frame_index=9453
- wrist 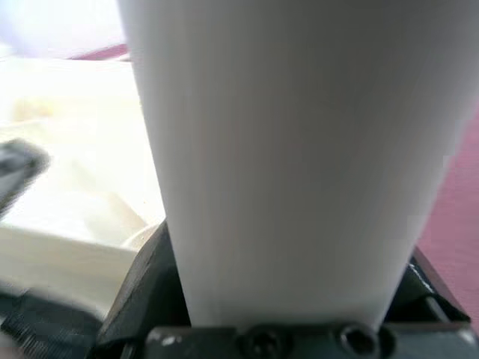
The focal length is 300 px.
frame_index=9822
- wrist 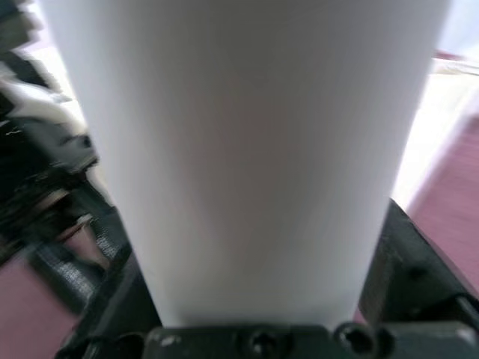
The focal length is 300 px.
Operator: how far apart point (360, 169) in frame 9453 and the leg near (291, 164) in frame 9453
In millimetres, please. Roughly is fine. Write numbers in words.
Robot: Eleven millimetres.
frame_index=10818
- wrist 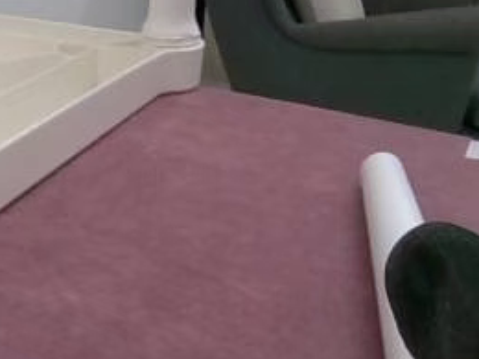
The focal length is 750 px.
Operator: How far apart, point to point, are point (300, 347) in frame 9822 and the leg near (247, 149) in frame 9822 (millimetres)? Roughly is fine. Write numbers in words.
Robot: Thirty-six millimetres.
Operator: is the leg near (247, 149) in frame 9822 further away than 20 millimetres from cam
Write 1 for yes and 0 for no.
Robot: 1
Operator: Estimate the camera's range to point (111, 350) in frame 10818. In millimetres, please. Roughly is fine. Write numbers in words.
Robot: Three hundred five millimetres.
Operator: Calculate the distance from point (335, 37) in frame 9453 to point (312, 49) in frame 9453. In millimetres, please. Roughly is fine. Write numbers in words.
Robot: Three millimetres.
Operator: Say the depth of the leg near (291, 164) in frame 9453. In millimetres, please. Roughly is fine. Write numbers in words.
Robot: Forty-nine millimetres.
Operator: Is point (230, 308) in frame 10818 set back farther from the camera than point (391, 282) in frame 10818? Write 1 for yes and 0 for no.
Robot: 1
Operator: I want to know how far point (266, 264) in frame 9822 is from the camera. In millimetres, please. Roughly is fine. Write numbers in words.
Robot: Fifty-eight millimetres.
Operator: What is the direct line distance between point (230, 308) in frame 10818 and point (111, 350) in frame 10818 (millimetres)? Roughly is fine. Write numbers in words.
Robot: Sixty-three millimetres.
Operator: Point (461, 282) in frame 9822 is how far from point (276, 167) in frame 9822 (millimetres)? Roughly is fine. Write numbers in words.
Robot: Fifty-one millimetres.
